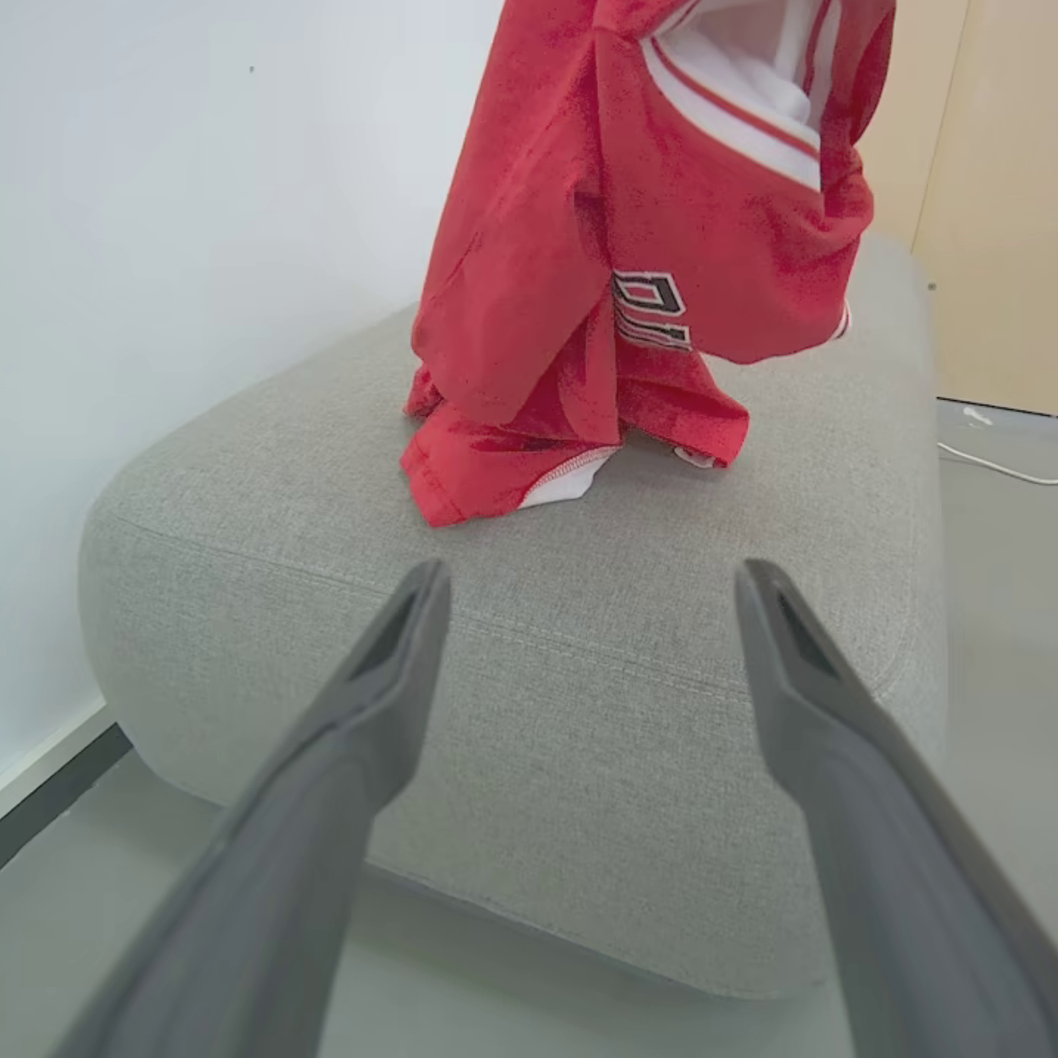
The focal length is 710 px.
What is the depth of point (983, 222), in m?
1.252
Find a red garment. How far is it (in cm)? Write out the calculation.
Position in the image: (655, 211)
Endpoints: (437, 236), (846, 281)
Span in pixels = sqrt((846 - 437)^2 + (281 - 236)^2) = 411 px
Physical span ≈ 17.7 cm
Depth = focal length * physical span / span in pixels = 710 * 17.7 / 411 = 30.6 cm
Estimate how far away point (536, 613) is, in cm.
37.4
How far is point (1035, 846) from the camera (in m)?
0.628
